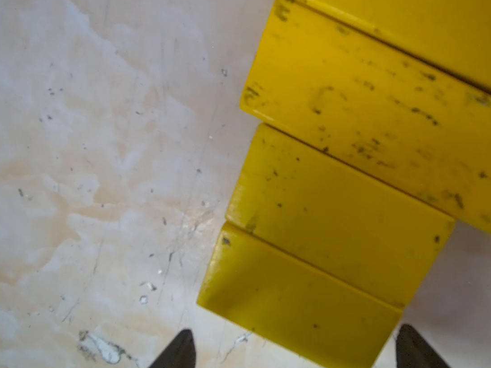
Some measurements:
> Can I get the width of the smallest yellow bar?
I'd estimate 28 mm.
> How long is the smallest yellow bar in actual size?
About 59 mm, I think.
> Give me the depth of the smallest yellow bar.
Roughly 95 mm from the viewpoint.
